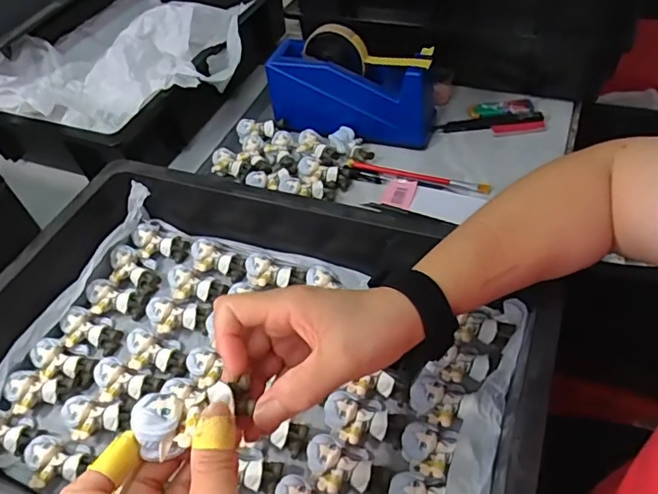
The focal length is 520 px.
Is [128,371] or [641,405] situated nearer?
[128,371]

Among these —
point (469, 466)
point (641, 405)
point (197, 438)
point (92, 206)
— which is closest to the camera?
point (197, 438)

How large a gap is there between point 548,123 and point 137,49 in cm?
51.4

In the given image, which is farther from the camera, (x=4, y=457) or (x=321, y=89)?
(x=321, y=89)

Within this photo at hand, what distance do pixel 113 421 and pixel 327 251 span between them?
0.240 metres

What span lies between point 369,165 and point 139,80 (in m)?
0.329

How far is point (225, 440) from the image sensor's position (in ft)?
0.807

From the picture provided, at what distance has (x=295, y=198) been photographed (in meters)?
0.474

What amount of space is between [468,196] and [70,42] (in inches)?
24.51

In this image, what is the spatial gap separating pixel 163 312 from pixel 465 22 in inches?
17.84

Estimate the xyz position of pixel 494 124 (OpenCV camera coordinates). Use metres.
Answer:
(0.195, -0.145, 0.607)

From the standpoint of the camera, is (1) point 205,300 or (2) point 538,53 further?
(2) point 538,53

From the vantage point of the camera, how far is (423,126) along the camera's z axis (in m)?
0.589

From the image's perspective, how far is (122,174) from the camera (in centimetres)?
52.9

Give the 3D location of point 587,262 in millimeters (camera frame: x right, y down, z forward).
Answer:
(180, 11, 360)

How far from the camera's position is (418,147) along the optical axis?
2.000 ft

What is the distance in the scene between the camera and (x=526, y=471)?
0.296 meters

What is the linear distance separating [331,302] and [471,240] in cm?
11.2

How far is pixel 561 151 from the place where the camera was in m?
0.589

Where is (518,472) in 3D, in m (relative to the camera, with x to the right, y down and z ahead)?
(0.109, 0.130, 0.296)

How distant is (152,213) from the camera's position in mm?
561

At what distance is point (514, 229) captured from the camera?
13.59 inches

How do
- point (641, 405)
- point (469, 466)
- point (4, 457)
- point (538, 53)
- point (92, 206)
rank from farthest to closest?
1. point (641, 405)
2. point (538, 53)
3. point (92, 206)
4. point (4, 457)
5. point (469, 466)
